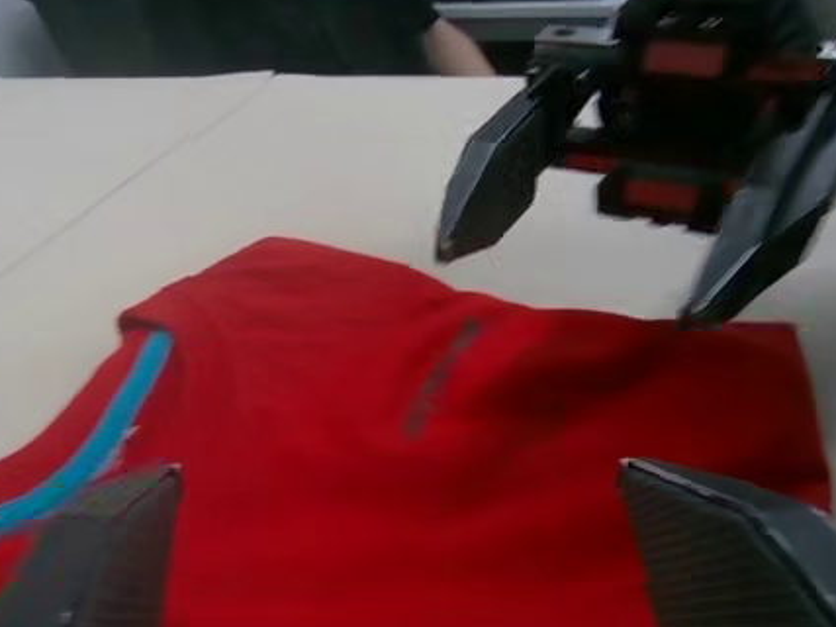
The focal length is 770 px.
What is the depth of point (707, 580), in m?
0.079
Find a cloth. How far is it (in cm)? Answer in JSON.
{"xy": [325, 14], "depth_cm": 88.7}
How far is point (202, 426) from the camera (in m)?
0.251
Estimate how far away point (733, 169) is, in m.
0.201
